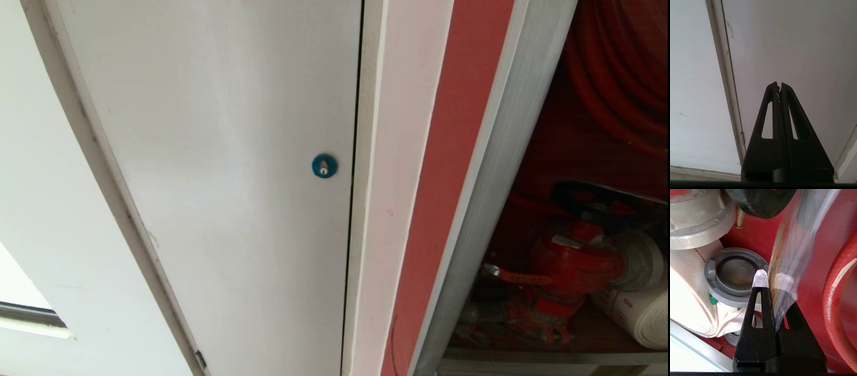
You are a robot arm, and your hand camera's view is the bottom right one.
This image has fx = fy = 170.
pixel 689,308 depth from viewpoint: 30.6 cm
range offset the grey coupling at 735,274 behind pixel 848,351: 4.0 cm
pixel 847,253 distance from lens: 14.5 cm
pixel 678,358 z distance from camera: 37.1 cm
